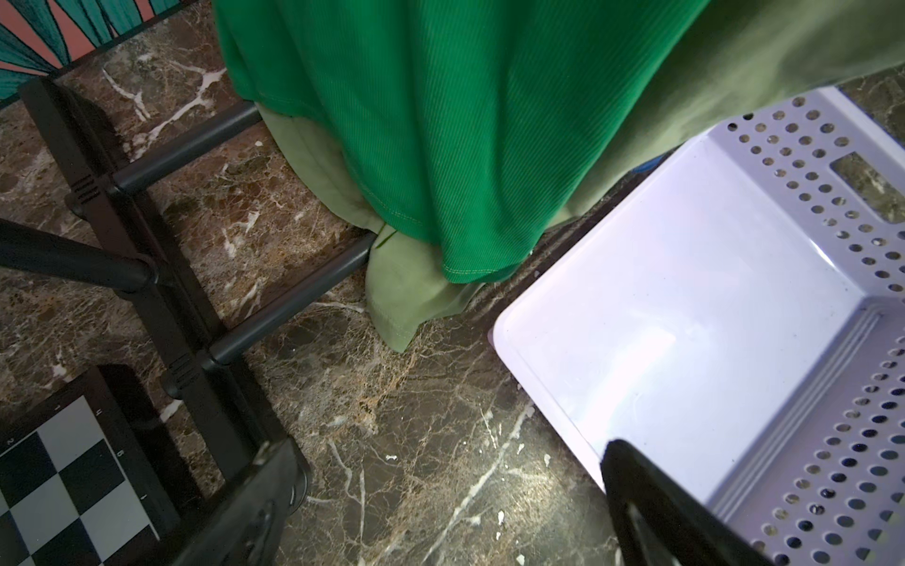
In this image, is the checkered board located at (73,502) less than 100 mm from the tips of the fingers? No
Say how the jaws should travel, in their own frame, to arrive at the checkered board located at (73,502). 247 mm to the left, 134 mm down, 62 mm forward
